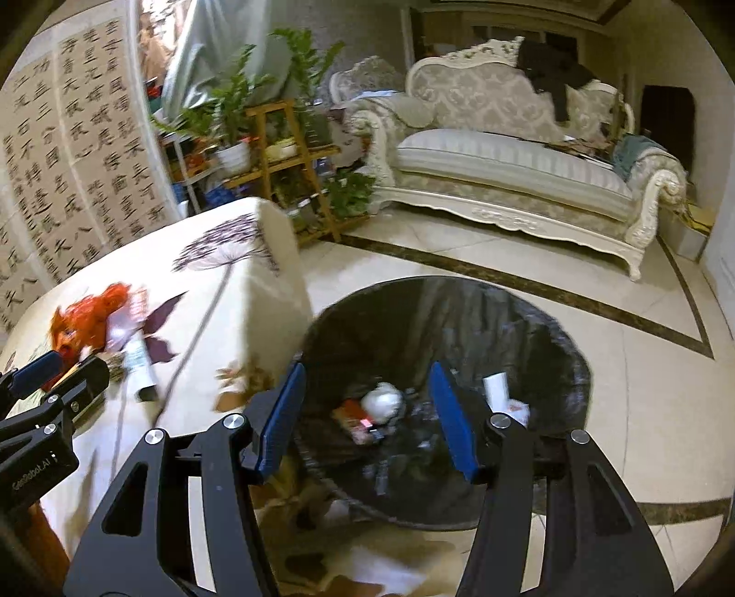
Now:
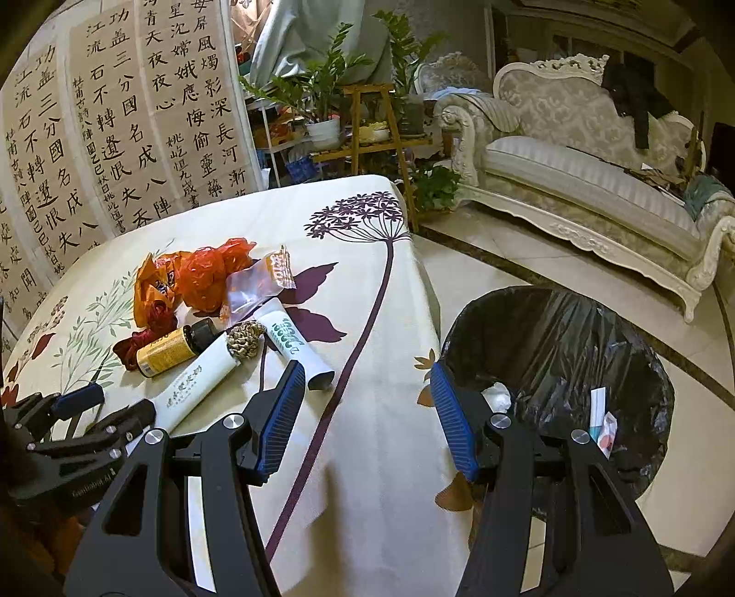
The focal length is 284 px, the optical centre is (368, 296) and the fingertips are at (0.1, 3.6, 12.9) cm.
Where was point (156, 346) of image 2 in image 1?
[61, 380]
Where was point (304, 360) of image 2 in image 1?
[137, 379]
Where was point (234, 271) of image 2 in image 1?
[113, 312]
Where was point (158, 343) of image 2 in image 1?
[63, 377]
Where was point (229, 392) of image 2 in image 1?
[98, 410]
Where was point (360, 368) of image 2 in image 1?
[181, 381]
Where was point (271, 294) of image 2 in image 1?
[136, 327]
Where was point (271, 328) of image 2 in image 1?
[126, 356]
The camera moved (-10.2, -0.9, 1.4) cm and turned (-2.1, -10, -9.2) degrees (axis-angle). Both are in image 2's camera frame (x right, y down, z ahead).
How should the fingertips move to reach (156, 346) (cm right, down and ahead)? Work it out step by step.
Match in image 1: (61, 380)
Lens distortion: too large to triangulate
Depth by eye ~ 16.1 cm
Right of the camera ~ -15.4 cm
Down from the camera ~ 3.6 cm
From the fingertips = (right, down, depth) - fingertips = (-15.4, 3.6, 16.1) - (0.1, 3.6, 12.9) = (-15.5, 0.0, 3.2) cm
Between the fingers? no
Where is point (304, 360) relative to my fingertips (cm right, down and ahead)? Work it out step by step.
Match in image 1: (137, 379)
Lens distortion: too large to triangulate
Depth by eye ~ 15.5 cm
Right of the camera ~ -3.6 cm
Down from the camera ~ 3.6 cm
From the fingertips = (right, down, depth) - fingertips = (-3.6, 3.6, 15.5) - (0.1, 3.6, 12.9) = (-3.7, 0.0, 2.6) cm
Between the fingers? no
